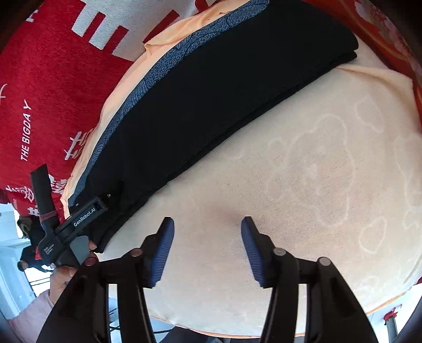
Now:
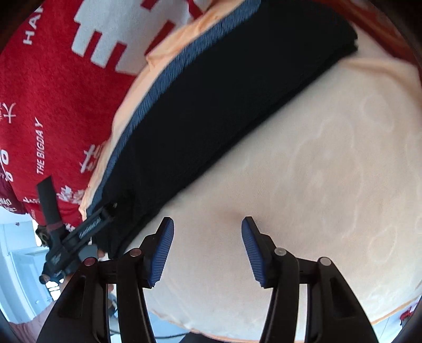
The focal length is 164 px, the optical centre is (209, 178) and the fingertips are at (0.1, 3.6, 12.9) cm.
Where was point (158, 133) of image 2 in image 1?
[151, 119]
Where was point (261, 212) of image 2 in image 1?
[255, 201]
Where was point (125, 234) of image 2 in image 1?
[110, 224]
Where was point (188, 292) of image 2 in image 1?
[175, 287]
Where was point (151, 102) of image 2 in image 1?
[146, 88]
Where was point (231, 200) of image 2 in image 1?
[224, 189]
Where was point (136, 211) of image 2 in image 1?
[123, 200]
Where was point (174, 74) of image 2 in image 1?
[173, 61]
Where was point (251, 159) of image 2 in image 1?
[246, 149]
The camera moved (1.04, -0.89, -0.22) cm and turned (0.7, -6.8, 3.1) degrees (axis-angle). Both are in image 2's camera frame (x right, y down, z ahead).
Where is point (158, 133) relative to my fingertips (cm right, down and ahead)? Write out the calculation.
In image 1: (151, 119)
Lens distortion: too large to triangulate
Depth by eye ≈ 19.0 cm
Right of the camera ≈ -6.4 cm
Down from the camera ≈ -5.7 cm
Offset = (right, down, depth) − fingertips = (-6.4, -5.7, 19.0) − (0.1, 3.6, 12.9) = (-6.5, -9.3, 6.1) cm
Between the fingers? no
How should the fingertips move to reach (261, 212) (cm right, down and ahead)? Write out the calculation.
In image 1: (255, 201)
Lens distortion: too large to triangulate
Depth by eye ≈ 11.9 cm
Right of the camera ≈ 4.0 cm
Down from the camera ≈ 2.6 cm
Offset = (right, down, depth) − fingertips = (4.0, 2.6, 11.9) − (0.1, 3.6, 12.9) = (3.9, -1.0, -1.0) cm
Between the fingers? maybe
